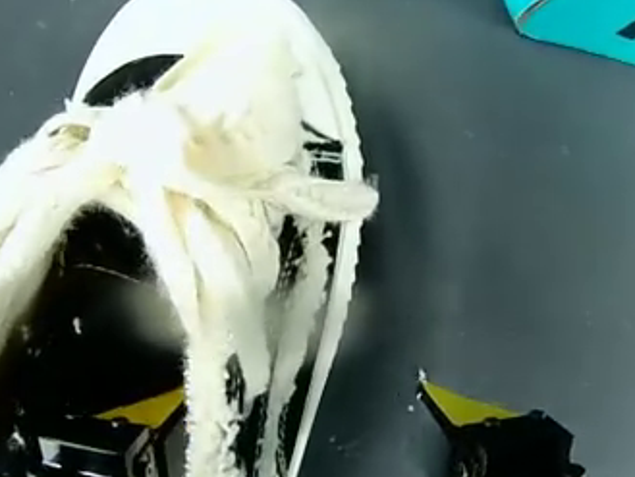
point [560, 476] depth (from camera) (mm): 61
point [365, 238] depth (from camera) (mm): 149
point [572, 14] depth (from camera) (mm): 137
point [373, 64] depth (from camera) (mm): 153
point [545, 2] depth (from camera) (mm): 134
